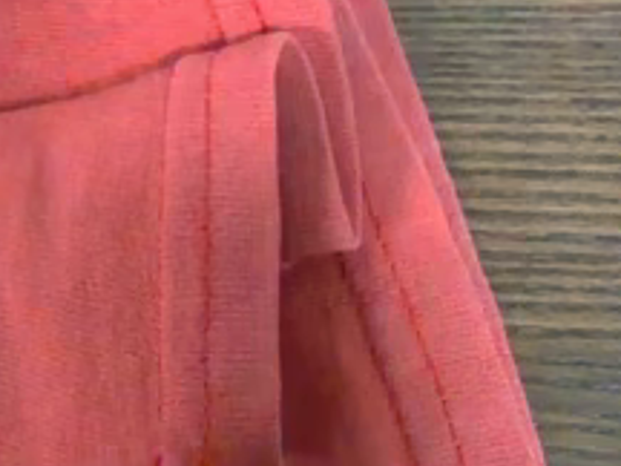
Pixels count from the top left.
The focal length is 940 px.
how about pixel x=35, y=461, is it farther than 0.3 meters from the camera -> No
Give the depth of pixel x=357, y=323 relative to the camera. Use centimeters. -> 11.8 centimeters
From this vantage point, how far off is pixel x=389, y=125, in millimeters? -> 123 millimeters
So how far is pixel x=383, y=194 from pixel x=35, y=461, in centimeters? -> 5.6 centimeters
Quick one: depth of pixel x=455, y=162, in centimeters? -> 13.2 centimeters
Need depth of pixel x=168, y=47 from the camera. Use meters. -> 0.127 meters
